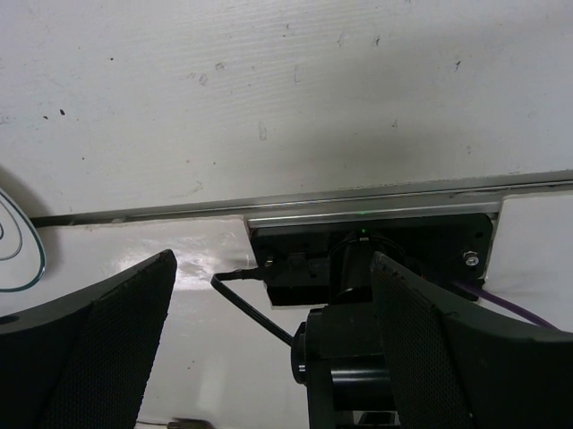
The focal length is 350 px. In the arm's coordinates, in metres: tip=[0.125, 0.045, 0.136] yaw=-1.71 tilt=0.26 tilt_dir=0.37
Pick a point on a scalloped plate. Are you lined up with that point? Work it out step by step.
Scalloped plate: at (22, 255)
Spot straight below the gripper: (302, 131)
Error right in the picture ≈ -0.298 m
Error up in the picture ≈ -0.158 m
Picture right, in the arm's axes = (cos(yaw), sin(yaw)) = (cos(-1.71), sin(-1.71)) = (-0.139, -0.990)
Picture up, in the arm's axes = (-sin(yaw), cos(yaw)) = (0.990, -0.139)
Move = error right × picture right + error up × picture up = -0.298 × (-0.139, -0.990) + (-0.158) × (0.990, -0.139) = (-0.115, 0.317) m
Goal = tip + move = (0.125, 0.045) + (-0.115, 0.317) = (0.010, 0.362) m
Length of the move = √((-0.115)² + 0.317²) = 0.337 m
Lined up (within 0.02 m)? 0.337 ≥ 0.02, so no
